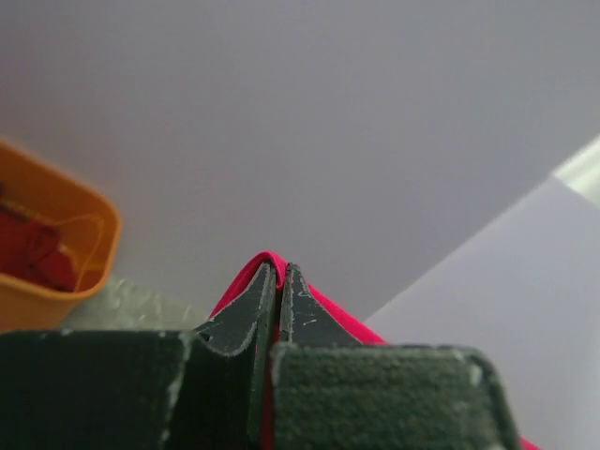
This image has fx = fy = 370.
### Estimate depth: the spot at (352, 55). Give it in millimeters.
approximately 655 millimeters

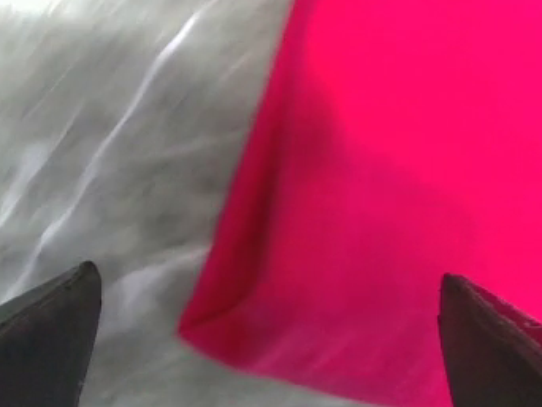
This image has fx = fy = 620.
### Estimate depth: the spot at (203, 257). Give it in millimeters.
approximately 174 millimeters

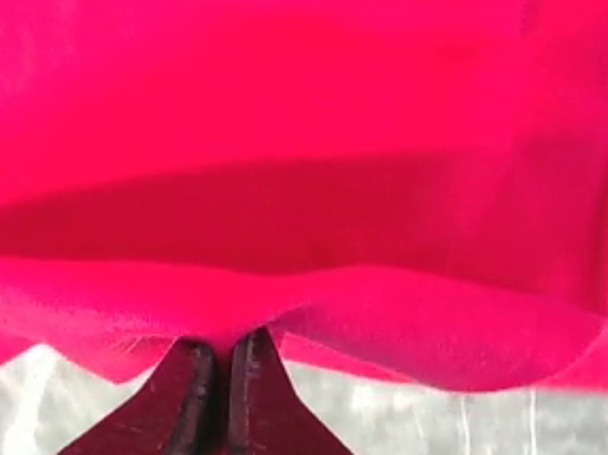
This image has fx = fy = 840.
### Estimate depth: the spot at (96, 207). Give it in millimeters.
approximately 255 millimeters

